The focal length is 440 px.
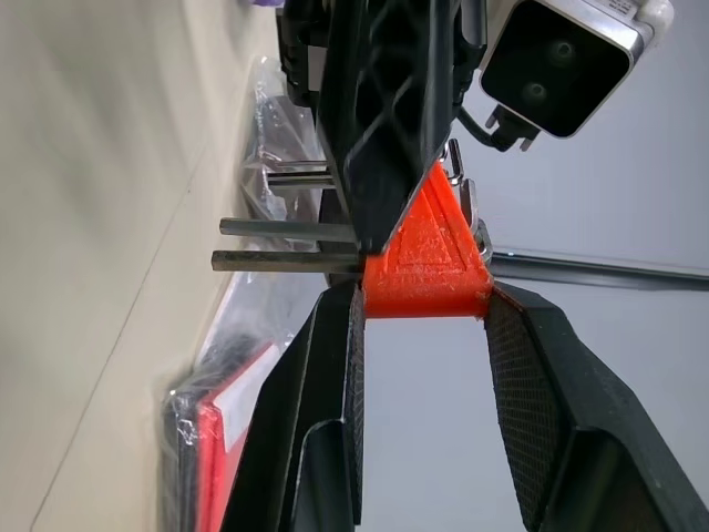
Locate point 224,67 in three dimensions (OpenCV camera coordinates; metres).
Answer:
(-0.134, -0.209, 0.453)

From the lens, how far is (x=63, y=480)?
0.819 feet

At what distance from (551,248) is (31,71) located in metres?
0.86

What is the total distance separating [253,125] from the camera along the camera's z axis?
515mm

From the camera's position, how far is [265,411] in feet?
0.21

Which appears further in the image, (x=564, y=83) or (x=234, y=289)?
(x=234, y=289)

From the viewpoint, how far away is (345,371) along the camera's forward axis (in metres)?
0.07

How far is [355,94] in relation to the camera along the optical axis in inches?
3.37

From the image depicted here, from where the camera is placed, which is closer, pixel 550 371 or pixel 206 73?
pixel 550 371

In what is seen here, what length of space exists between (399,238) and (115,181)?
9.72 inches

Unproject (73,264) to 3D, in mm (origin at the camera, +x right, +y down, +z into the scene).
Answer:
(-159, -1, 246)

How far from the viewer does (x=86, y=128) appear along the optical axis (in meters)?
0.25

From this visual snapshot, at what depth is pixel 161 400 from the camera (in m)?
0.37

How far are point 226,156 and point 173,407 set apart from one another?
270 millimetres

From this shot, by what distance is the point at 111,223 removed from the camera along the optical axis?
0.915 ft

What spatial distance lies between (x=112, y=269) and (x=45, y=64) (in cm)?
12.6

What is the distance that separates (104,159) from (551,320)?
0.914ft

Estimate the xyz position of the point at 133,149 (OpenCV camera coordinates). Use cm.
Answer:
(-15.0, -8.0, 29.6)

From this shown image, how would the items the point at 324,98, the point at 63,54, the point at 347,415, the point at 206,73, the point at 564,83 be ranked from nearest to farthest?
the point at 347,415
the point at 324,98
the point at 564,83
the point at 63,54
the point at 206,73

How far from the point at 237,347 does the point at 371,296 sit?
415mm

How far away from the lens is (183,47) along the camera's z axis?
0.36 meters

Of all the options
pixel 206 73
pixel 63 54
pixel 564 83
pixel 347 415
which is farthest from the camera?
pixel 206 73
